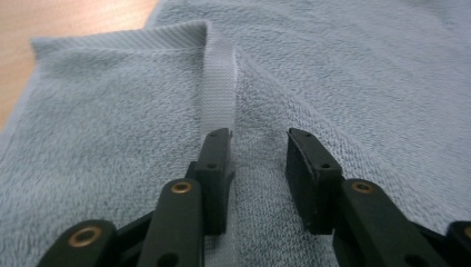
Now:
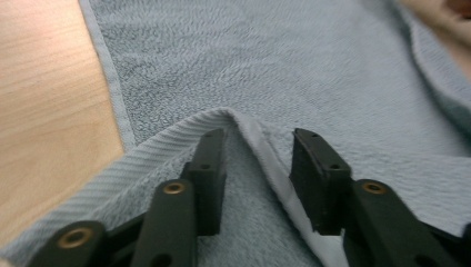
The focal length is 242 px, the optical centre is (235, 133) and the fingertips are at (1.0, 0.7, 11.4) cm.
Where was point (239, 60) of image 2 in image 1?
[277, 25]
